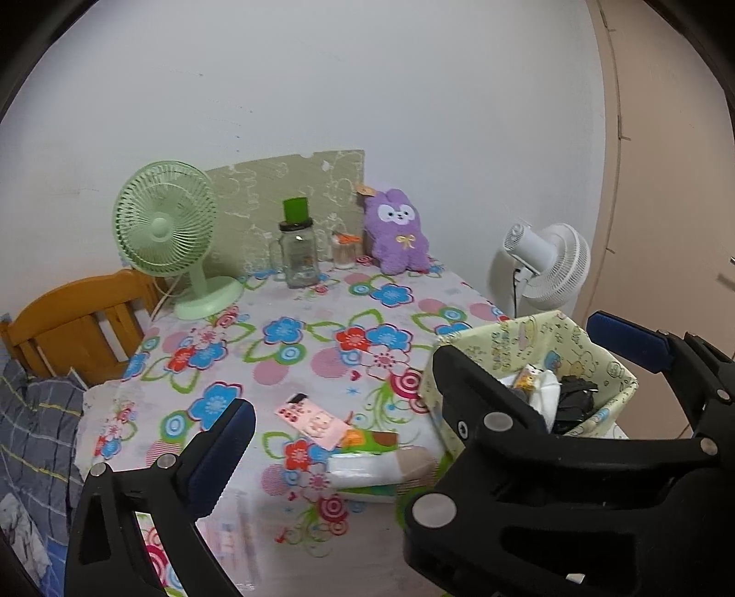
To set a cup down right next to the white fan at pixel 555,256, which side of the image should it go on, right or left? right
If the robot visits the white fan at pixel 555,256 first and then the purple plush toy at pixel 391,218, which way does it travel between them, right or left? left
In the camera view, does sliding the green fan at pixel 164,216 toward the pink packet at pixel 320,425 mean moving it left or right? right
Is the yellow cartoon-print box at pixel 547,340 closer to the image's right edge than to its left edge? yes
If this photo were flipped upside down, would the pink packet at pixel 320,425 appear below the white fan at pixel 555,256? no
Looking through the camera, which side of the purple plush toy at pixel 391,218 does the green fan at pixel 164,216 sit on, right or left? left
